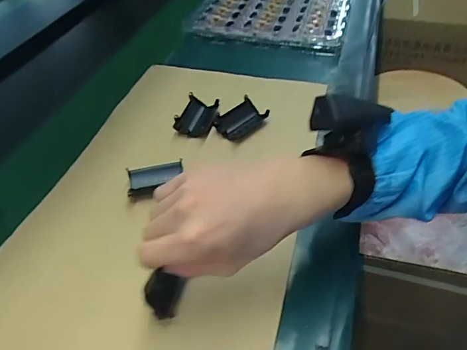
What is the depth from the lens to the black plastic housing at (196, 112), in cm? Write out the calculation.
Edges: (217, 98), (198, 137)
Physical span parallel to the image plane ≈ 6.1 cm
Span in pixels = √((217 − 198)² + (137 − 98)²) = 43 px
Focal length ≈ 400 px
Distance = focal length × physical span ÷ span in pixels = 400 × 6.1 ÷ 43 = 56.7 cm
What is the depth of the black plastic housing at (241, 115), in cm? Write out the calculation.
Edges: (228, 140), (268, 109)
Physical span parallel to the image plane ≈ 7.0 cm
Span in pixels = √((268 − 228)² + (140 − 109)²) = 51 px
Distance = focal length × physical span ÷ span in pixels = 400 × 7.0 ÷ 51 = 54.9 cm
